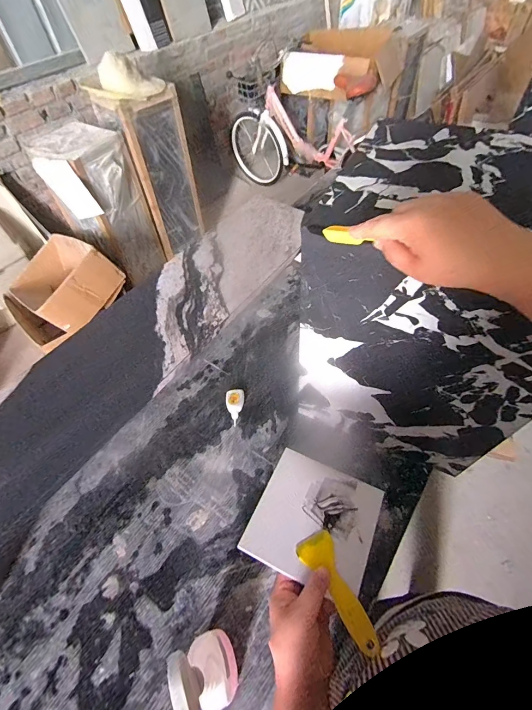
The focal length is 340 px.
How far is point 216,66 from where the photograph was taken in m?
2.11

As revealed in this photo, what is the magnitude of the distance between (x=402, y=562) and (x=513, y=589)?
39.8cm

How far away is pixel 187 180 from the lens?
187.4 cm

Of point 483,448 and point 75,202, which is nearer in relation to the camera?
point 483,448

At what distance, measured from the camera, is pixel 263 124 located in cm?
224.7

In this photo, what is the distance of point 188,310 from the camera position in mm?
769

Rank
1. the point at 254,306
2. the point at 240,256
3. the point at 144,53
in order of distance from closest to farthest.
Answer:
the point at 240,256 < the point at 254,306 < the point at 144,53

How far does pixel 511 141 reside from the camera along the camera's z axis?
0.48 meters

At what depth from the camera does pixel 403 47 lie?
6.820 feet

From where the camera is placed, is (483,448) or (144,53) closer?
(483,448)

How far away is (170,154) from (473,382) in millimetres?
1802

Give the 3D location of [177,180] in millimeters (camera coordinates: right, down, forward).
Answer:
(-473, -939, 1819)

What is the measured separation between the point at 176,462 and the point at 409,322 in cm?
57.0

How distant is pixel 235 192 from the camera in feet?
8.62

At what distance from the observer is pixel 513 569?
3.897 feet

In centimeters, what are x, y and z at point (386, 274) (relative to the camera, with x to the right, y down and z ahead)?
(14.4, -9.6, 40.2)

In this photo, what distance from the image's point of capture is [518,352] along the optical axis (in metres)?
0.40

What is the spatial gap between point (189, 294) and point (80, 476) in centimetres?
47.1

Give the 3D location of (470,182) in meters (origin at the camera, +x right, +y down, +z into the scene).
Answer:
(0.259, -0.218, 0.429)

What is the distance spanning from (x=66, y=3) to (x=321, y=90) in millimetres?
1388

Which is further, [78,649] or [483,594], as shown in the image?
[483,594]

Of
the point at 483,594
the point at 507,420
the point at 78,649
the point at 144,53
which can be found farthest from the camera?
the point at 144,53

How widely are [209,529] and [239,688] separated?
0.769 feet
